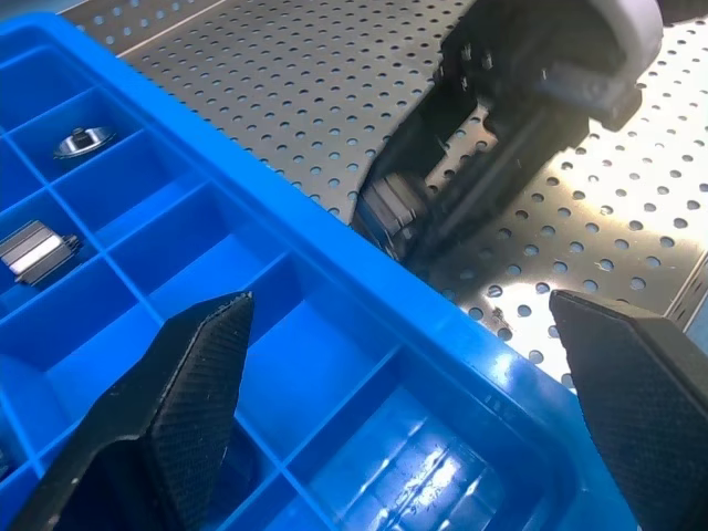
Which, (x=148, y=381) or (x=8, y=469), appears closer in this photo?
(x=148, y=381)

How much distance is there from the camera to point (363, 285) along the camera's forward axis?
13.5 centimetres

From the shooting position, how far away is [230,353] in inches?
3.47

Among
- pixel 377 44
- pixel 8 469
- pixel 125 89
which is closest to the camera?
pixel 8 469

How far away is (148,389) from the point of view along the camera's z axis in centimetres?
6.4

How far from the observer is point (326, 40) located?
0.328 m

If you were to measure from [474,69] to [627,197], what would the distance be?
0.127m

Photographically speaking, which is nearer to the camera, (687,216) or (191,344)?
(191,344)

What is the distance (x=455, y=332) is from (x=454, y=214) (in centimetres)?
4.8

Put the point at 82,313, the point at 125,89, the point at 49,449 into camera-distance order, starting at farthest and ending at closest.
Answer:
the point at 125,89 > the point at 82,313 > the point at 49,449

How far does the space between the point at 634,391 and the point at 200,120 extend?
17.9 centimetres

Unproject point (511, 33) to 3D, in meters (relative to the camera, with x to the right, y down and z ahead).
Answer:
(0.051, -0.077, 0.142)

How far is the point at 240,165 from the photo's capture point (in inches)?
6.53

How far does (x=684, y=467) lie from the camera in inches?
2.46

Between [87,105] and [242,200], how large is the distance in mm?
130

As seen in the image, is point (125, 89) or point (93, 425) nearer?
point (93, 425)

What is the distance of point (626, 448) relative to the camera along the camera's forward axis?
7.5 cm

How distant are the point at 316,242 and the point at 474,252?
9.8cm

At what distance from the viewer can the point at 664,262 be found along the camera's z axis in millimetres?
202

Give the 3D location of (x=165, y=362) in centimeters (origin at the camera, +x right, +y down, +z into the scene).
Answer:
(-3.0, 1.5, 6.9)

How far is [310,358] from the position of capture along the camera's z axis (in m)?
0.176

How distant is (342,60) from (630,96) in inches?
8.80

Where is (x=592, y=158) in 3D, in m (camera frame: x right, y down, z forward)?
(0.134, -0.061, 0.244)
